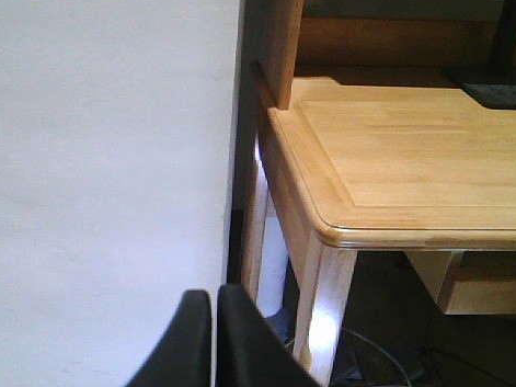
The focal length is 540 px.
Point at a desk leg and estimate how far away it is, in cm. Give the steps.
Pixel: (329, 266)
Edge pixels: (298, 307), (342, 316)
Size in the image = sqrt((342 - 298)^2 + (316 - 307)^2) = 45 px
True size: about 4.9 cm
Distance from the camera = focal length * true size / size in the image = 540 * 4.9 / 45 = 58.8 cm
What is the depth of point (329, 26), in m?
0.92
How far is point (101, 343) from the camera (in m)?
0.94
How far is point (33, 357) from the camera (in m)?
0.94
